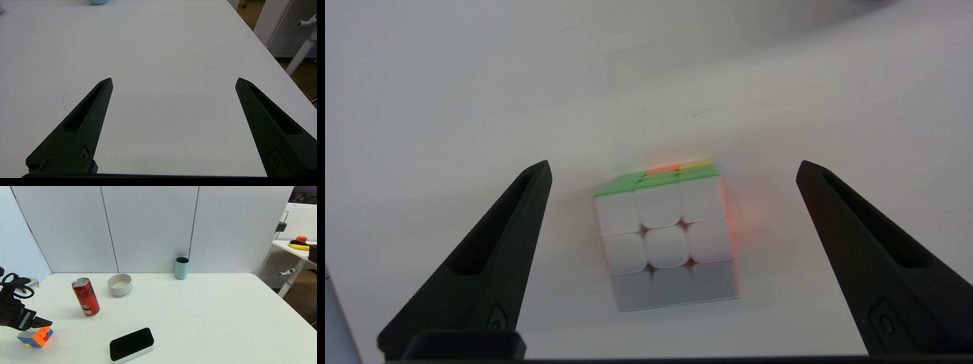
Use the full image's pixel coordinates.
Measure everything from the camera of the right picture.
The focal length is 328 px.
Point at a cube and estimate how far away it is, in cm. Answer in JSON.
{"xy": [667, 237], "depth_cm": 14.0}
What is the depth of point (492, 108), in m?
0.20
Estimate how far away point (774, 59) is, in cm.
17.4
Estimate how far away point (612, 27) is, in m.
0.18
